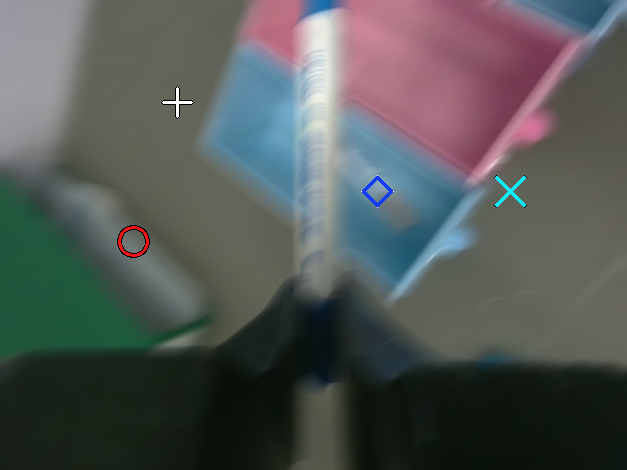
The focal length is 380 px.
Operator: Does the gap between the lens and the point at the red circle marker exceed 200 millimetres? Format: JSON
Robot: {"estimate": true}
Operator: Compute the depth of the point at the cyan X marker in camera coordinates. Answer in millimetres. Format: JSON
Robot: {"estimate_mm": 247}
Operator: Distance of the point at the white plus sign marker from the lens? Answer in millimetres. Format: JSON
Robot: {"estimate_mm": 359}
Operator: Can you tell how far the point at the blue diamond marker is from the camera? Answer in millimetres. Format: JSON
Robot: {"estimate_mm": 273}
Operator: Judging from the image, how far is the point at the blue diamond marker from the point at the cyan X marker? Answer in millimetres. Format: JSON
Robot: {"estimate_mm": 87}
